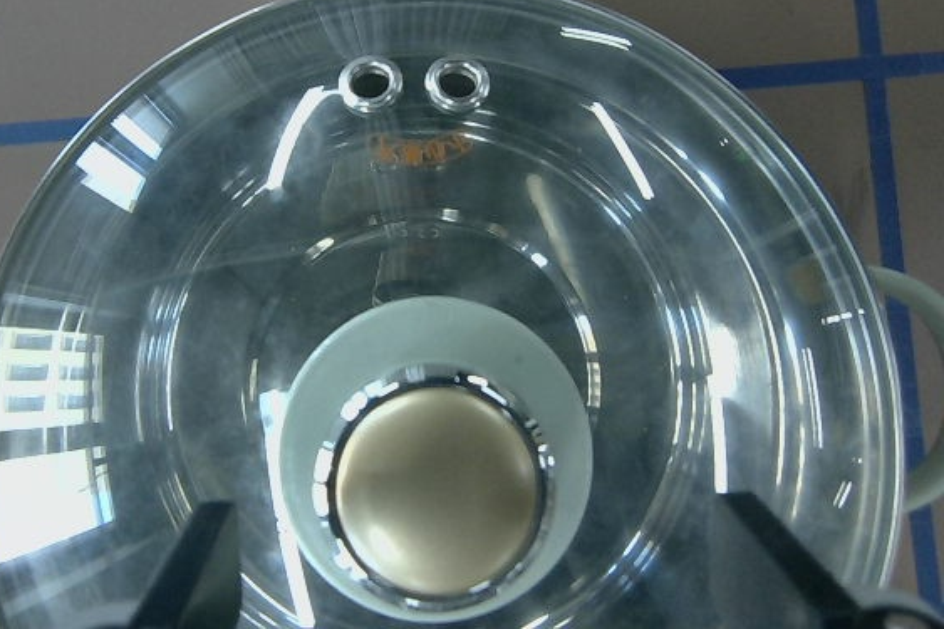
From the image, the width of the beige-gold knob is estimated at 3.8 centimetres.
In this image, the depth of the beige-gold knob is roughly 14.0 centimetres.
